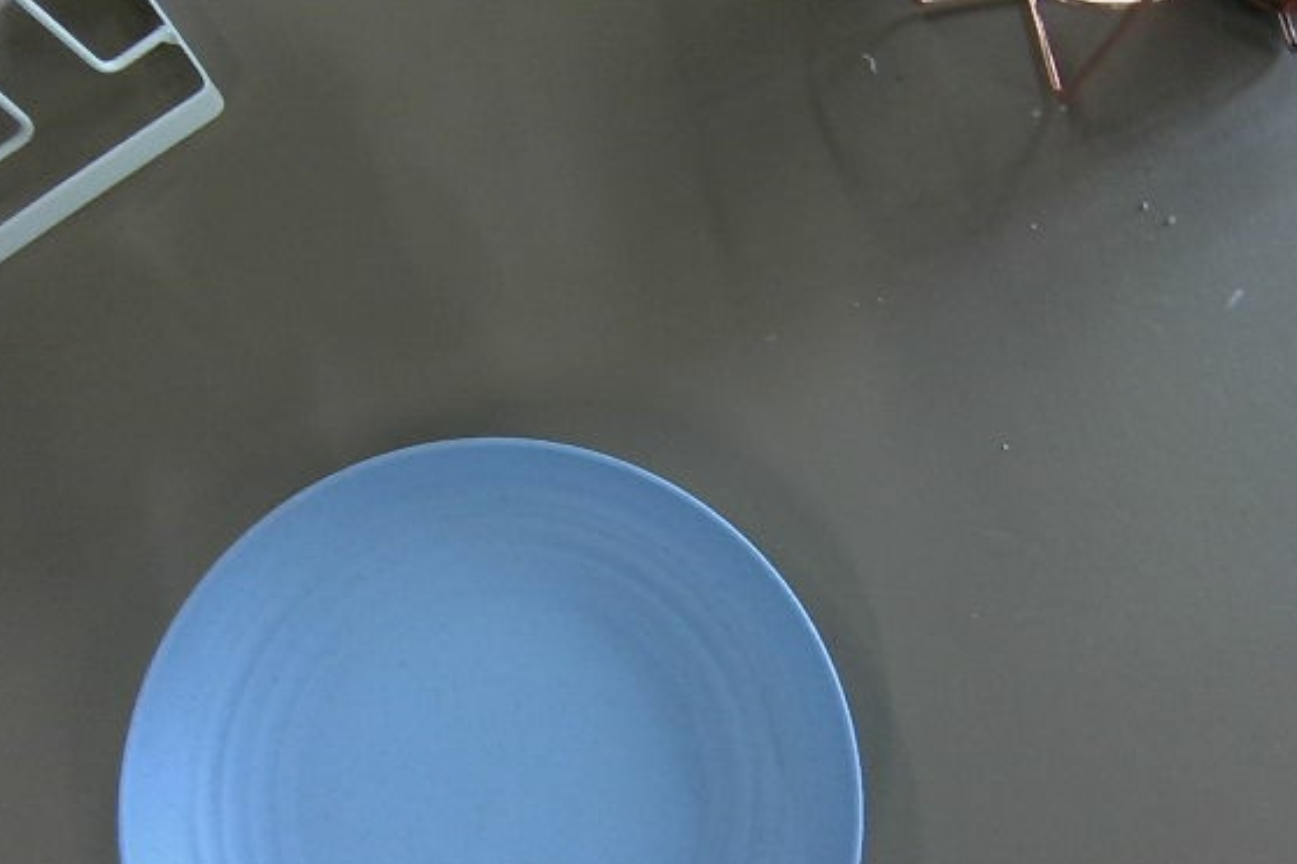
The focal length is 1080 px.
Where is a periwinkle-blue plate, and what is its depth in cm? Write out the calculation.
Pixel: (492, 797)
Opposite edges: (124, 770), (858, 770)
Apparent size = 858 - 124 = 734 px
Physical size: about 23.3 cm
Distance = focal length * physical size / apparent size = 1080 * 23.3 / 734 = 34.3 cm
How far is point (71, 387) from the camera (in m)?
0.388
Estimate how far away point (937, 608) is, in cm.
37.1
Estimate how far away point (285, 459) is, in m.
0.383
